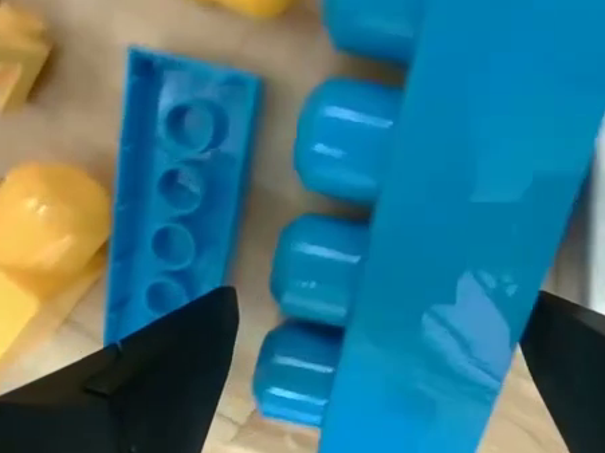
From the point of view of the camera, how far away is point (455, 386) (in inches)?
3.59

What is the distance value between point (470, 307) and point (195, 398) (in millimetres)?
57

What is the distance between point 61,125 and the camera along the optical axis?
12.7 centimetres

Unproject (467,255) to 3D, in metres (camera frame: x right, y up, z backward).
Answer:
(0.032, -0.006, -0.082)

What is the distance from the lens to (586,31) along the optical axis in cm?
6.7

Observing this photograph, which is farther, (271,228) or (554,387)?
(271,228)

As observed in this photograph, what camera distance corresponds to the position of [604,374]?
0.232ft

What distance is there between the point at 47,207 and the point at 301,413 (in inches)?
3.18

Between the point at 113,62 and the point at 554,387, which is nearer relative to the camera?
the point at 554,387

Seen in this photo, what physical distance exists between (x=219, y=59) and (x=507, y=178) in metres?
0.08

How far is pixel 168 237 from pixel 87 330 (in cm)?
5.2

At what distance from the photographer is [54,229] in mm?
115

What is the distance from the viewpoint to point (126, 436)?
2.47 inches

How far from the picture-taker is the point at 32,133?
0.425 ft

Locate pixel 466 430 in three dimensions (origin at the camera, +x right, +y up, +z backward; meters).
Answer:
(0.037, -0.046, -0.094)

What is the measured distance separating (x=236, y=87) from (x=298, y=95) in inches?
0.62

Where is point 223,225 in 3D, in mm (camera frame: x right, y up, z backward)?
(-22, 0, -123)

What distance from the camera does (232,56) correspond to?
115mm

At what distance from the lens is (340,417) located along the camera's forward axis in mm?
100

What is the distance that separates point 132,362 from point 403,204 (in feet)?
0.18

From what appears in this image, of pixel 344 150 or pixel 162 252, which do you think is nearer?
pixel 344 150
